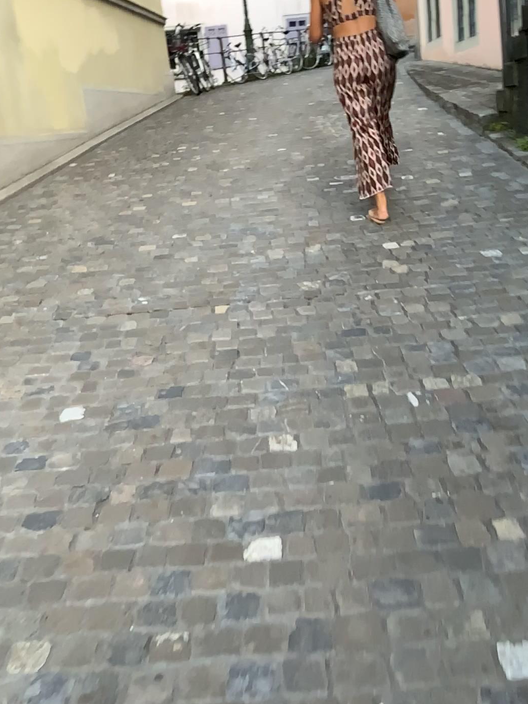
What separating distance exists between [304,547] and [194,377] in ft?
3.55

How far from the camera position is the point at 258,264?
4151 mm

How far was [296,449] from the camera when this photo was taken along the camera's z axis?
250 cm

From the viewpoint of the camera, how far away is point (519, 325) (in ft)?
10.4

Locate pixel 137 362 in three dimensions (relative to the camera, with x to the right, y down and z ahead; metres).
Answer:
(-0.50, 0.04, 3.17)

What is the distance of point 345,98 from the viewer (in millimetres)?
4581

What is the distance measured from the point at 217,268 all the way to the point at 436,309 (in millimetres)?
1263

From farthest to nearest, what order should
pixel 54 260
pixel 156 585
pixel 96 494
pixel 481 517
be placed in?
pixel 54 260
pixel 96 494
pixel 481 517
pixel 156 585

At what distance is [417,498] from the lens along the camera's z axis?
2216 millimetres

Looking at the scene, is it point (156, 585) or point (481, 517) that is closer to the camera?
point (156, 585)

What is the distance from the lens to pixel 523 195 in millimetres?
4878

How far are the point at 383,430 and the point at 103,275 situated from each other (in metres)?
2.16

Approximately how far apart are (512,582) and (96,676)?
946mm

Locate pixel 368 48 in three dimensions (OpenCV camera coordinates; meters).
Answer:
(0.59, -1.70, 4.48)

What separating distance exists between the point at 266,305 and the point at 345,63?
5.77 ft

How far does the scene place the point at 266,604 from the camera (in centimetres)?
189

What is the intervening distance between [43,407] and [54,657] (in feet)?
4.01

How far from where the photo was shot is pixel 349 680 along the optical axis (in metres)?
1.68

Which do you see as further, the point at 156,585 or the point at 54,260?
the point at 54,260

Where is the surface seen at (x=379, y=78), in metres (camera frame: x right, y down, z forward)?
(0.66, -1.56, 4.57)

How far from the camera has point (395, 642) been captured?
1.76 m

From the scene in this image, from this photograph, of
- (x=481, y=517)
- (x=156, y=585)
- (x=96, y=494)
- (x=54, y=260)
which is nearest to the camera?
(x=156, y=585)

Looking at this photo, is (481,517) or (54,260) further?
(54,260)
